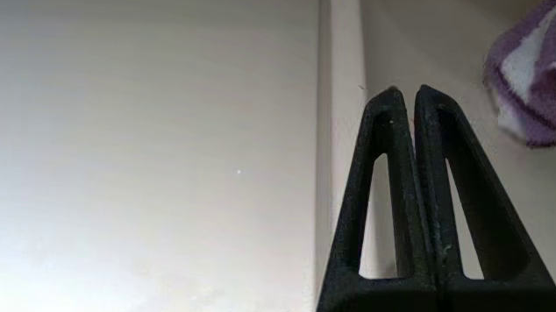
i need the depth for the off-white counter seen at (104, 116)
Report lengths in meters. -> 0.332
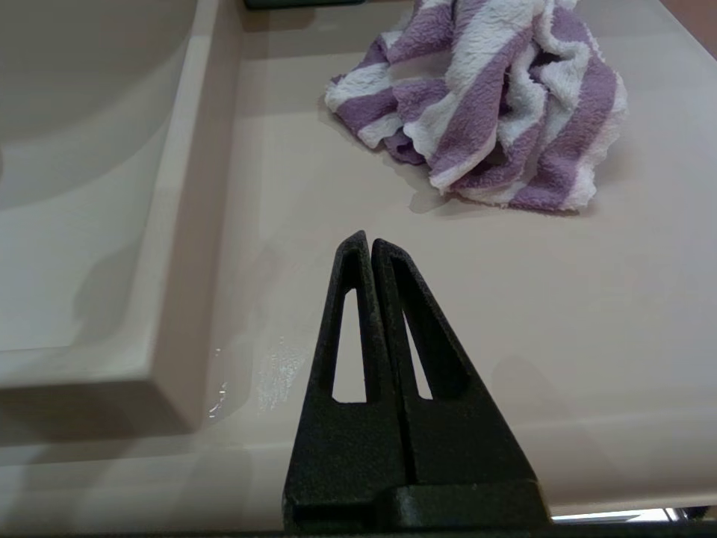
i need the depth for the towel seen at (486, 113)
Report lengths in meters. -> 0.241
